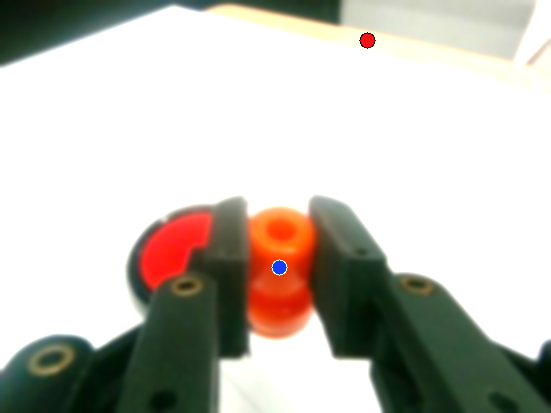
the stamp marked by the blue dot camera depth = 9.1 cm
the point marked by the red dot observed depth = 43.7 cm
